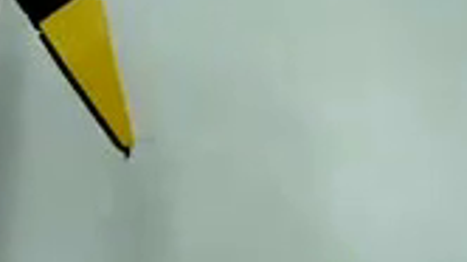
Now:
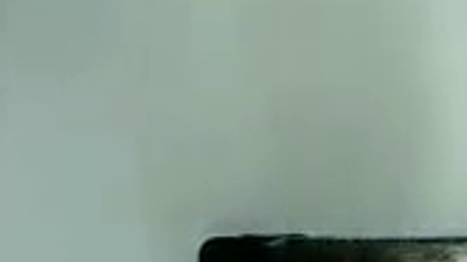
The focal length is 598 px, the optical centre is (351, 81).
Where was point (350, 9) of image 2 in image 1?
[346, 164]
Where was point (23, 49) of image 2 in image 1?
[86, 209]
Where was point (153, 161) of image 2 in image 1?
out of view
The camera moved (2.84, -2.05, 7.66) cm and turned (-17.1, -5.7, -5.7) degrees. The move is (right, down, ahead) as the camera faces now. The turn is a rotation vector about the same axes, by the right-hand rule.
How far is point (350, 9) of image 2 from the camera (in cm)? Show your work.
In image 1: (346, 164)
Lens distortion: small
With the camera's turn undone = (346, 164) rotated by (17.1, 5.7, 5.7) degrees = (407, -14)
Disparity in x = 407 - 350 = 57 px
Pixels from centre = 407 - 351 = 56 px
Depth = (focal length * move right - pixels from centre * move ahead) / disparity = (598 * 2.84 - 56 * 7.66) / 57 = (1698.32 - 428.96) / 57 = 1269.36 / 57 = 22.3 cm
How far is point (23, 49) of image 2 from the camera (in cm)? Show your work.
In image 1: (86, 209)
Lens distortion: too large to triangulate
Depth ~ 22.5 cm
